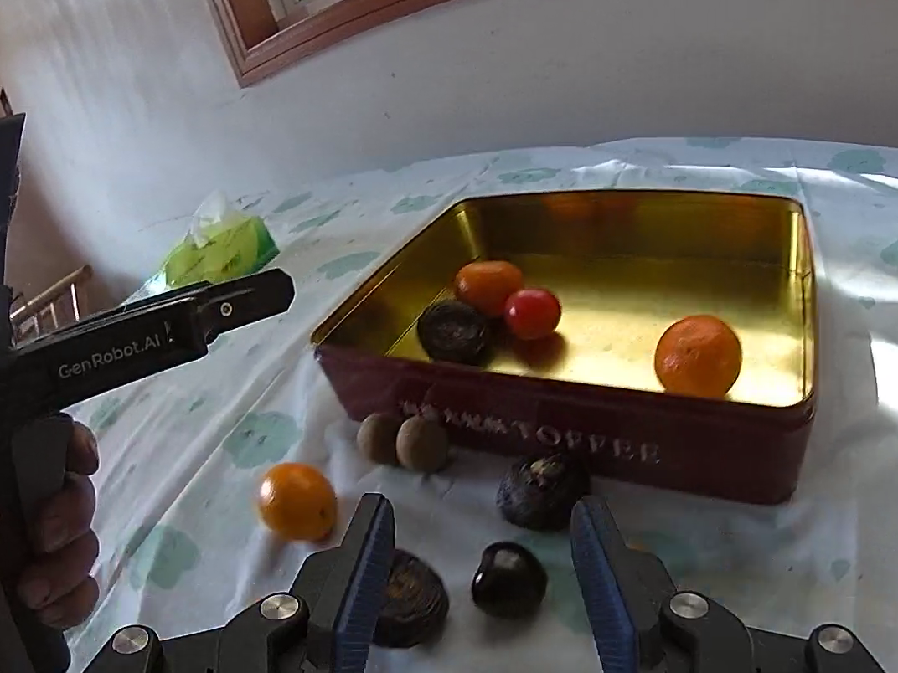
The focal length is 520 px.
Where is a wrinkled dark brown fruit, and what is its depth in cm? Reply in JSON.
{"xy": [451, 331], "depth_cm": 27.9}
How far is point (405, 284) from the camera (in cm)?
32.1
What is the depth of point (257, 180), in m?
1.02
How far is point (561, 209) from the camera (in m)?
0.33
